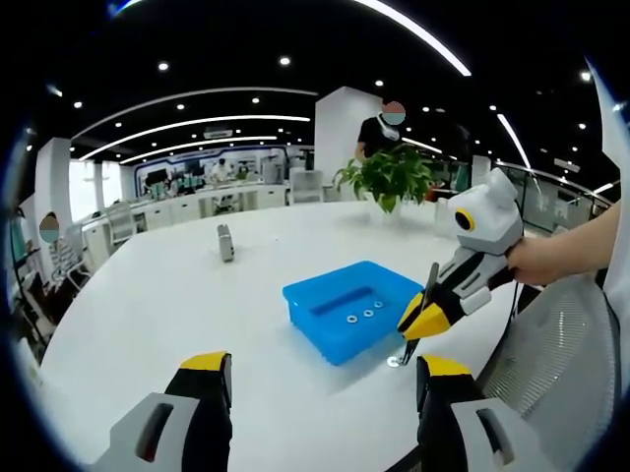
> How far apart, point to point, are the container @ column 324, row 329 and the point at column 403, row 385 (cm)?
10.9 cm.
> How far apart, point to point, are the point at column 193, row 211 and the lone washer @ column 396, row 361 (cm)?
259.0 cm.
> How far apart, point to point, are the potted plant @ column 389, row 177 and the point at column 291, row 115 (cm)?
450.4 cm.
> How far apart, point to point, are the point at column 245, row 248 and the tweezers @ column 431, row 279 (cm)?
49.2 cm.
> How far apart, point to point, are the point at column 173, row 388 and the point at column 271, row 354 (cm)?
18.4 cm.
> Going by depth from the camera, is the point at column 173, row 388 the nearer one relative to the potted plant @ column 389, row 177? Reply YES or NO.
YES.
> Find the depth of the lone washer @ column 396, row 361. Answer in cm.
21.6 cm.
